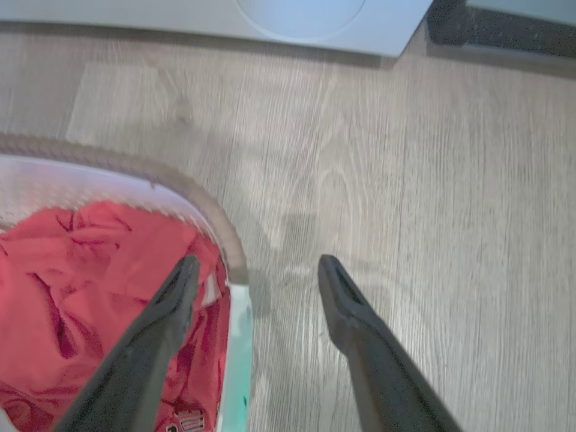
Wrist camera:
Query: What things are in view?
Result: Basket, red cloth, gripper fingers, floor, grey-white object at top
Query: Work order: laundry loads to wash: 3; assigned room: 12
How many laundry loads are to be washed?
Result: 3 loads
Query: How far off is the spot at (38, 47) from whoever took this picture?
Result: 303 mm
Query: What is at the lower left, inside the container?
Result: Crumpled red fabric
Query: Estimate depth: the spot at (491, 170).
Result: 329 mm
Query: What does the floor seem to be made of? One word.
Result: Wood
